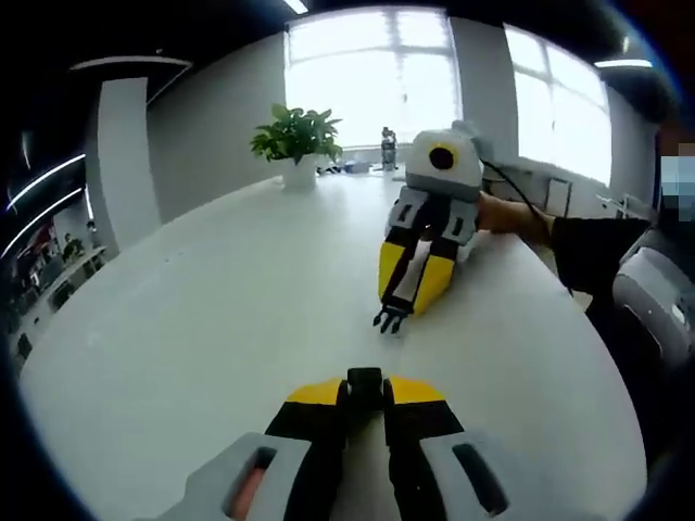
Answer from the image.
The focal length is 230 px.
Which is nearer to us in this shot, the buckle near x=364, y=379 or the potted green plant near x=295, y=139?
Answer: The buckle
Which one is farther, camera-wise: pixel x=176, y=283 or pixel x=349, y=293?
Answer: Pixel x=176, y=283
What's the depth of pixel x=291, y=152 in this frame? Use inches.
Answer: 28.7 inches
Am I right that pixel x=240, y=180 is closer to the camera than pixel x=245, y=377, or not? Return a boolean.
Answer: False
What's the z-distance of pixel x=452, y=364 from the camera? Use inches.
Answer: 5.2 inches
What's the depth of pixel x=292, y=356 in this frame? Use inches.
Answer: 5.9 inches
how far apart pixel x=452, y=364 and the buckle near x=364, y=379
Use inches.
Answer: 2.5 inches
